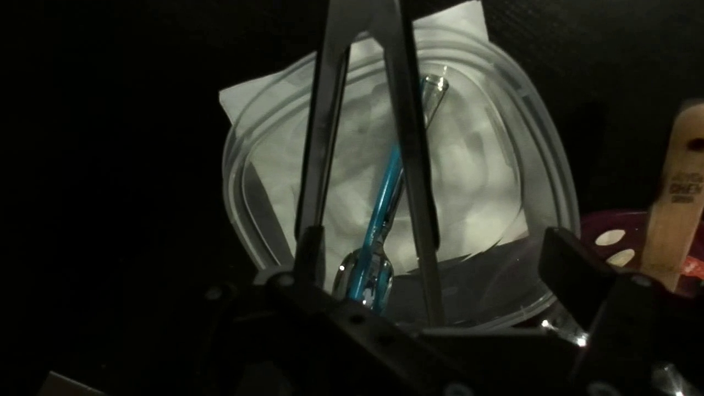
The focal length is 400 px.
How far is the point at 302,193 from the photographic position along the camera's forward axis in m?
0.171

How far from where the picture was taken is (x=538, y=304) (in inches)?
8.10

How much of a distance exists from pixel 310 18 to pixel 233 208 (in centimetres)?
11.9

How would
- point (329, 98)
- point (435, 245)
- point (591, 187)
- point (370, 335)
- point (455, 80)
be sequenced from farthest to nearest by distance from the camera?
point (591, 187), point (455, 80), point (435, 245), point (329, 98), point (370, 335)

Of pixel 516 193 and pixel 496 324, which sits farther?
pixel 516 193

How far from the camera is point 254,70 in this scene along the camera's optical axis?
25.1 centimetres

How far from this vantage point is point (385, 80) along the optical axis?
0.799 feet

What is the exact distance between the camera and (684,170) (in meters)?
0.193

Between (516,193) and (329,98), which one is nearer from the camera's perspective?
(329,98)

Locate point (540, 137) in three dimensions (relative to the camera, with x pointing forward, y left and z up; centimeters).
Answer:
(16.9, -7.8, 2.6)

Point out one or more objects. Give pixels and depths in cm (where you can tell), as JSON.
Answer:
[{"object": "silver spoon", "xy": [385, 269], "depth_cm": 23.5}, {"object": "white napkin", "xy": [462, 15]}, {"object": "blue pencil", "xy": [379, 214], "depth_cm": 23.5}, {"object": "clear tub", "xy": [537, 143]}]

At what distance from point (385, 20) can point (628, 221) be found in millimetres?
232

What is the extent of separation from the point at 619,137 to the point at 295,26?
0.678ft

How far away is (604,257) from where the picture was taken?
0.286 meters

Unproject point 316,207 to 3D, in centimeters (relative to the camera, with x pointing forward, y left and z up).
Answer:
(17.2, 1.6, -0.4)

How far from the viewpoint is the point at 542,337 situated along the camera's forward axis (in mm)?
96

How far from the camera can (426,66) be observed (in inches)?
9.03

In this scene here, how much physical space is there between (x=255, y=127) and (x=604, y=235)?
0.794 feet
